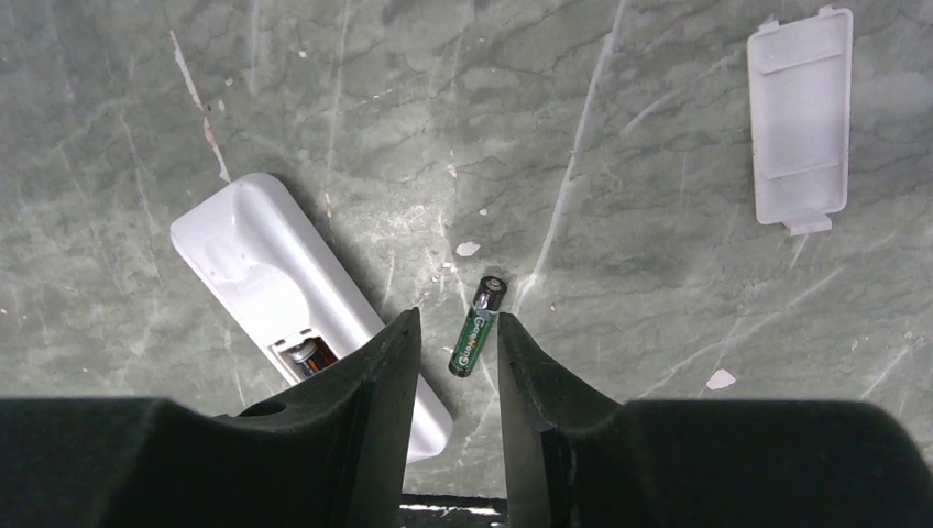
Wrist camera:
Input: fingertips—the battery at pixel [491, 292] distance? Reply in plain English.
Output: I'd put it at 0.026 m.
